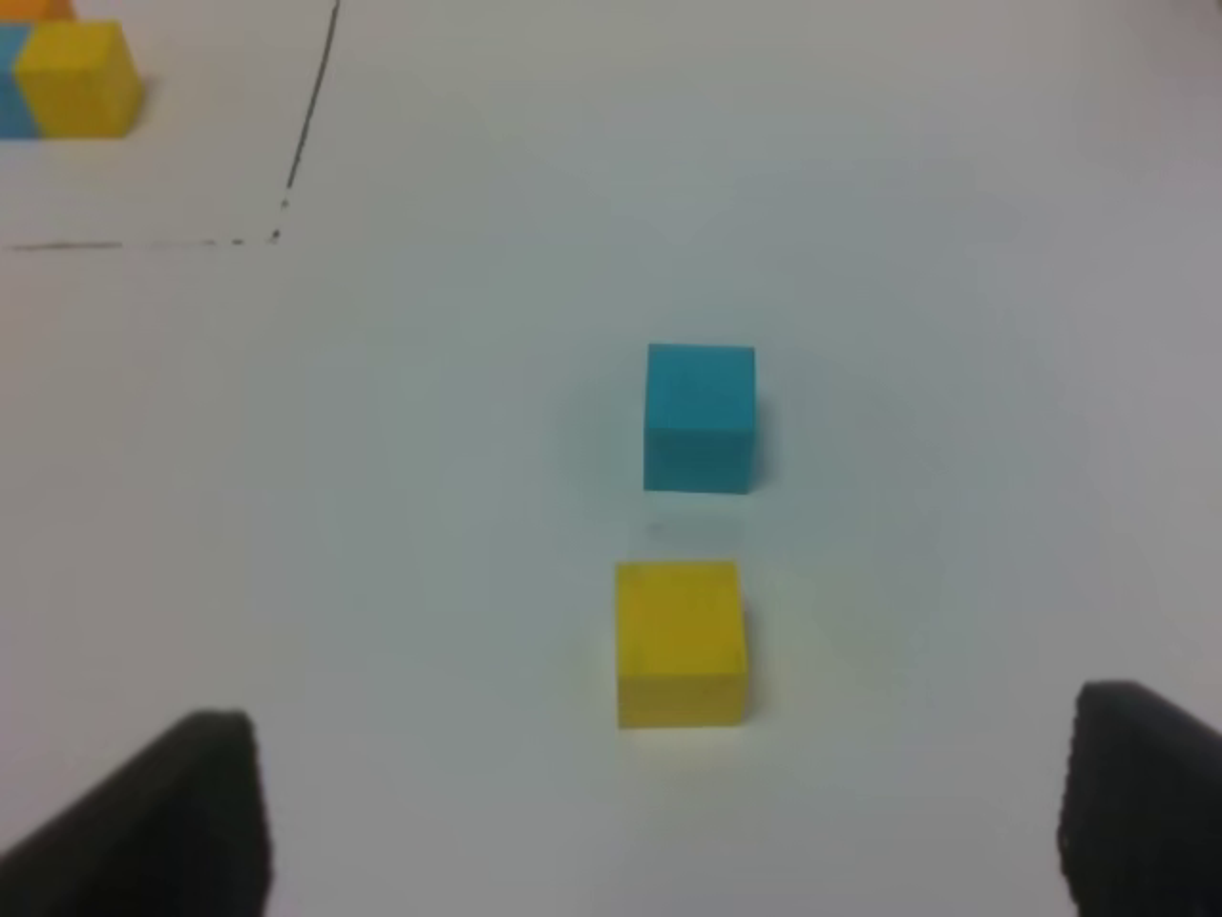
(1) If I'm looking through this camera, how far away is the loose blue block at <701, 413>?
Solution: 41.0 cm.
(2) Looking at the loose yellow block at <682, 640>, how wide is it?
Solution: 4.0 cm.
